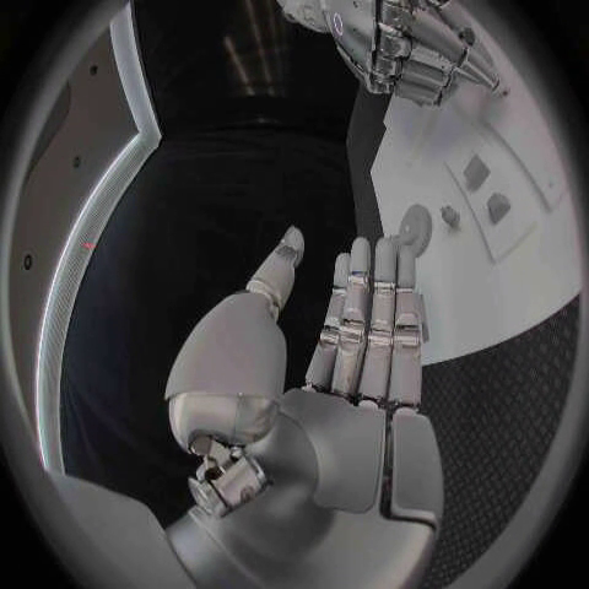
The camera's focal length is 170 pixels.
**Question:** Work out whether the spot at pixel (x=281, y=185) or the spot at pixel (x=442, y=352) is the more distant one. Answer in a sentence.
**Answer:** As for the spot at pixel (x=281, y=185) and the spot at pixel (x=442, y=352), the farther away is the spot at pixel (x=281, y=185).

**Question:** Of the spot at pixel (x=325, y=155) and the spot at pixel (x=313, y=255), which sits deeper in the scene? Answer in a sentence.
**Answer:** Comparing the spot at pixel (x=325, y=155) with the spot at pixel (x=313, y=255), the object at greater depth is the spot at pixel (x=325, y=155).

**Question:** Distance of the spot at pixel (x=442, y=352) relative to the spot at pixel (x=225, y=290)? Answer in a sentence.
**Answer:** Measured point to point, the spot at pixel (x=225, y=290) and the spot at pixel (x=442, y=352) are 80.6 centimeters apart.

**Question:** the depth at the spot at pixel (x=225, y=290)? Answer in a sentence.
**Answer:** The depth of the spot at pixel (x=225, y=290) is 76.6 centimeters.

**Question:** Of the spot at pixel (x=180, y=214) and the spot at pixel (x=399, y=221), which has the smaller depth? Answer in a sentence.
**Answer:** Between the spot at pixel (x=399, y=221) and the spot at pixel (x=180, y=214), the nearer to the camera turns out to be the spot at pixel (x=399, y=221).

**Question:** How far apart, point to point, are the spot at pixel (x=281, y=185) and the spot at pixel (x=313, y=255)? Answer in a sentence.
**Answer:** The segment joining the spot at pixel (x=281, y=185) and the spot at pixel (x=313, y=255) has a length of 41.1 centimeters.

